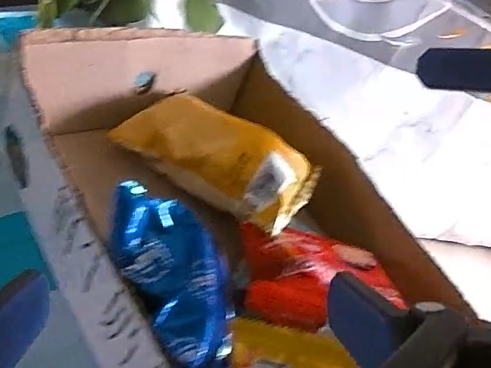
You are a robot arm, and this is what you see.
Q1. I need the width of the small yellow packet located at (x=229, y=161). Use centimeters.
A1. 5.4 cm

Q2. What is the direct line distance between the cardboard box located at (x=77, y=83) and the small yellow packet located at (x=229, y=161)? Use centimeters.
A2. 10.2 cm

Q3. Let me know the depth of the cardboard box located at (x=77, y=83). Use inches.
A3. 12.5 in

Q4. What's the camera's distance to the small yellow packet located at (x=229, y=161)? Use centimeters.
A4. 31.1 cm

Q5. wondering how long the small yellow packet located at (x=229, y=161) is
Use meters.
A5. 0.116 m

